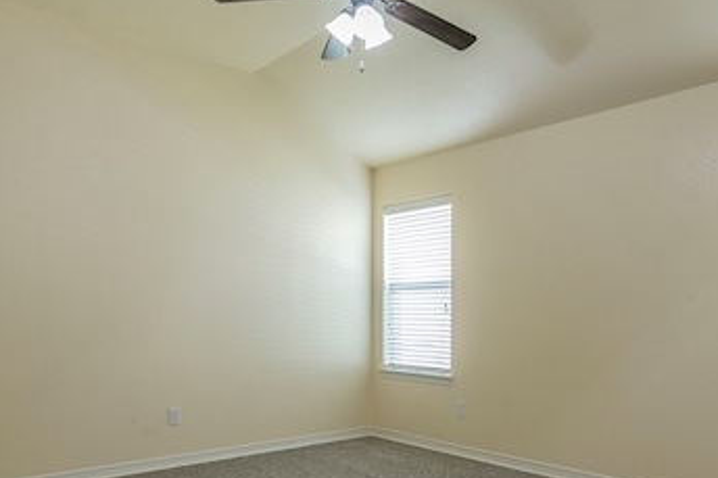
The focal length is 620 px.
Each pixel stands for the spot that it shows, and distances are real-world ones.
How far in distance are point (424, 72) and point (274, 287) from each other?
6.86 feet

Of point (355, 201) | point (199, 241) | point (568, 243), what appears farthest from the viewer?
point (355, 201)

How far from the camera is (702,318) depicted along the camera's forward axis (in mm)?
3344

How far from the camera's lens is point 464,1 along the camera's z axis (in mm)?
3553

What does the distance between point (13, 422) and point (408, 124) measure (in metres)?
3.39

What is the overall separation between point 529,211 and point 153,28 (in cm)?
284

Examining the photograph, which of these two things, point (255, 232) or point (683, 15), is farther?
point (255, 232)

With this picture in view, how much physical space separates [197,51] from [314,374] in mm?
2662

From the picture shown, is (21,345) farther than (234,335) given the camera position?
No

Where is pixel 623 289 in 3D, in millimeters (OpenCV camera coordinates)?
(1676, 318, 3756)

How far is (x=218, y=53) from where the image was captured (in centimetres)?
485

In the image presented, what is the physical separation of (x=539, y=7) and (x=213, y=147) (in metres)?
2.68

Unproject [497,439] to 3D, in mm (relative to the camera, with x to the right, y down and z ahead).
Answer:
(1051, 1514, 4474)

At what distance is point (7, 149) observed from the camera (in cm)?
423

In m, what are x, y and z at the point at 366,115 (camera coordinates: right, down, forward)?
(0.08, -0.96, 5.11)

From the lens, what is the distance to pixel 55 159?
14.4ft

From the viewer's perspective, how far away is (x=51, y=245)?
432cm

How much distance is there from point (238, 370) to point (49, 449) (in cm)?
135

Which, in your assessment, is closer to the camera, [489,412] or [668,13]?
[668,13]

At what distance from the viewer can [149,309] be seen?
4634mm

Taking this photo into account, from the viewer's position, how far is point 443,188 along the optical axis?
5.17 meters

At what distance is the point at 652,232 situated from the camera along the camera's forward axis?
364 cm

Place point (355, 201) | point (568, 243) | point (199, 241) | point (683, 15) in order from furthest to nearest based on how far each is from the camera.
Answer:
point (355, 201) → point (199, 241) → point (568, 243) → point (683, 15)
